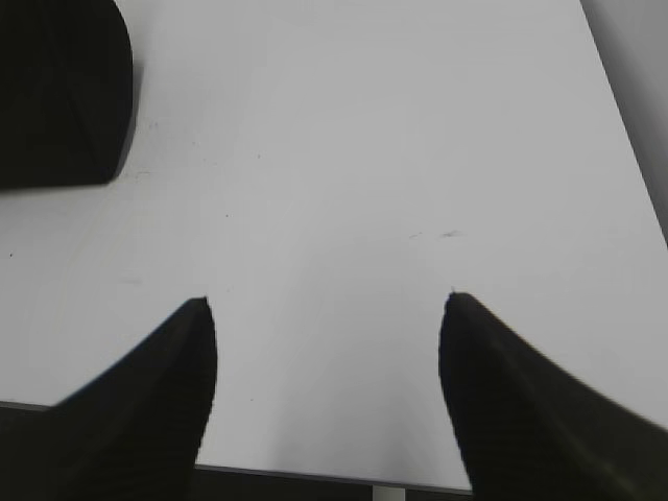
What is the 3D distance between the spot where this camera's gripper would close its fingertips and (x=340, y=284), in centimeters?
22.2

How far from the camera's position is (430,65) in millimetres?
462

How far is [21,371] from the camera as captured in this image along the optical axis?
11.87 inches

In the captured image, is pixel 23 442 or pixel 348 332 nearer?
pixel 23 442

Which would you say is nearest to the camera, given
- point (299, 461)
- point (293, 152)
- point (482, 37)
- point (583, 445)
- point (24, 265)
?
point (583, 445)

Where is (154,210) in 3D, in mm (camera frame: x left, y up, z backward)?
(129, 15, -365)

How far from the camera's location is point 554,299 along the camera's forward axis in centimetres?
34.8

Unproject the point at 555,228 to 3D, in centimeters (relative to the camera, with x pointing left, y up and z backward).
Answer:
(-16.1, 0.3, -37.8)

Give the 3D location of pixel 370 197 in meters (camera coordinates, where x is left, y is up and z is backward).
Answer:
(-0.025, 0.025, -0.382)

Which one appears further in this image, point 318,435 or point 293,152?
point 293,152

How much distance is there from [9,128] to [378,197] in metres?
0.252

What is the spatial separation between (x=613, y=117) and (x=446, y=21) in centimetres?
17.6

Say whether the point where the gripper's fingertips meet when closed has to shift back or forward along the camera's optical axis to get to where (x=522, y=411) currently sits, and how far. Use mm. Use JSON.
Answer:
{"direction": "back", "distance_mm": 42}

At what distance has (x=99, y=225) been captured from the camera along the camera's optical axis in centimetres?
35.6

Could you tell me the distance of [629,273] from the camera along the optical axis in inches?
14.27

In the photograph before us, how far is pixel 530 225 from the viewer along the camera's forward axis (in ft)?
1.240

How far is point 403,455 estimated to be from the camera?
11.45 inches

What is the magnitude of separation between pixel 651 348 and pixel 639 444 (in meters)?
0.320

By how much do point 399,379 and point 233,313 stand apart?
11.2 centimetres

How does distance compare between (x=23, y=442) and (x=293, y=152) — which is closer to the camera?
(x=23, y=442)

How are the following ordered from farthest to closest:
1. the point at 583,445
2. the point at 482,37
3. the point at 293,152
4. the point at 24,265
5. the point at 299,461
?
1. the point at 482,37
2. the point at 293,152
3. the point at 24,265
4. the point at 299,461
5. the point at 583,445

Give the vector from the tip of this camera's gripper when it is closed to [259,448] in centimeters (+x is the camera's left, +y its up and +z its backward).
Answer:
(4.2, -9.6, -16.7)

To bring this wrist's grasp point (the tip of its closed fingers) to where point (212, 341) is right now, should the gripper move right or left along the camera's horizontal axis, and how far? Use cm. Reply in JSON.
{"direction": "left", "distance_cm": 2.7}

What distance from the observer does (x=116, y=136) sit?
37.8 centimetres

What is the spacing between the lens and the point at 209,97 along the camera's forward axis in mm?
424

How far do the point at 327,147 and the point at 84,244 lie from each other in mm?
188

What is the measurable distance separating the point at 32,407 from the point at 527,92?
1.431ft
